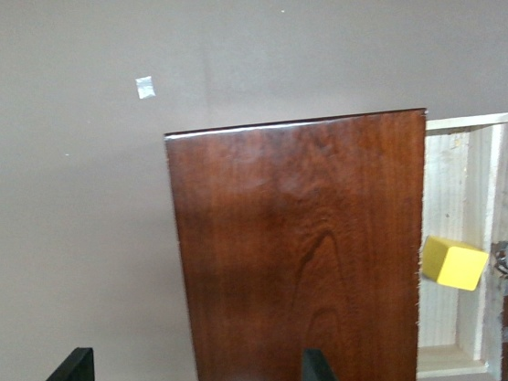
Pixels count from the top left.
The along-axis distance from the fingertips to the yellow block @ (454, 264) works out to 25 centimeters.
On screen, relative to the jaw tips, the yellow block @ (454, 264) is higher.
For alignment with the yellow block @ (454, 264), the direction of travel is right.
